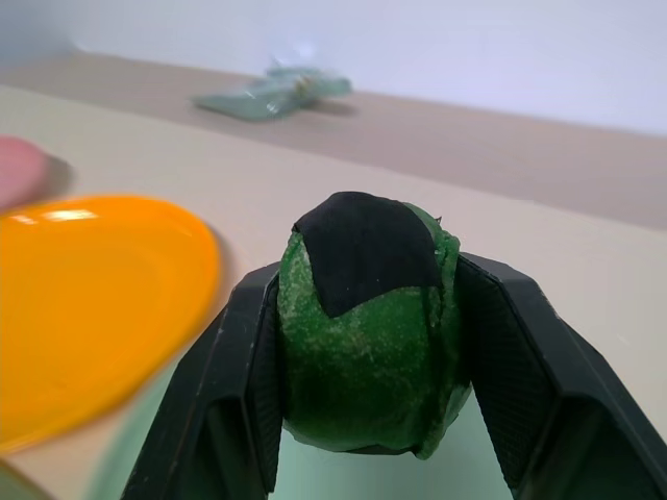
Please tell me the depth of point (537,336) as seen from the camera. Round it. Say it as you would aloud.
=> Six centimetres
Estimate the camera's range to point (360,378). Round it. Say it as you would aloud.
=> Seven centimetres
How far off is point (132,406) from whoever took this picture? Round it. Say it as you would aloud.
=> Nineteen centimetres
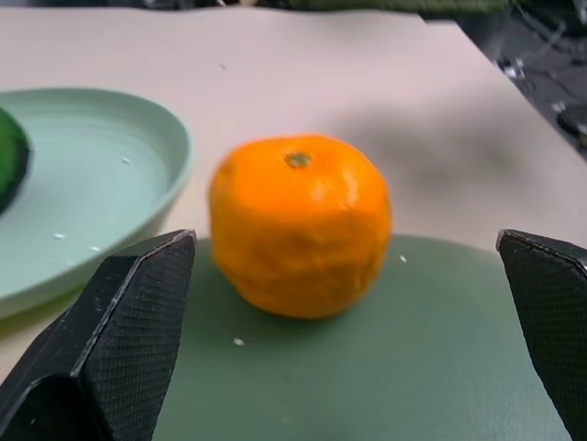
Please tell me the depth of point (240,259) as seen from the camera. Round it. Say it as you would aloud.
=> Fourteen centimetres
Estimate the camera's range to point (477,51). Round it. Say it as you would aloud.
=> Forty-three centimetres
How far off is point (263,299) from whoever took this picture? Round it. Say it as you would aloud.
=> Fifteen centimetres
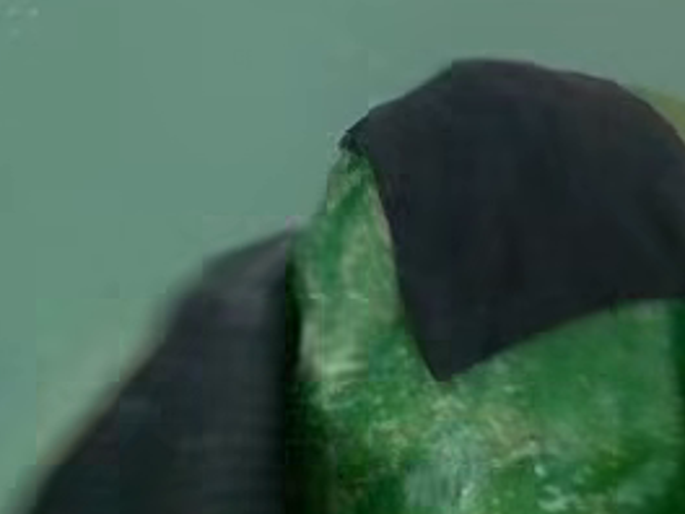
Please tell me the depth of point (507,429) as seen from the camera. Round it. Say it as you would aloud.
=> Seven centimetres
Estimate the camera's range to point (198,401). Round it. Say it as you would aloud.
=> Eight centimetres
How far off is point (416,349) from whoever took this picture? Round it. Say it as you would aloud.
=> Eight centimetres
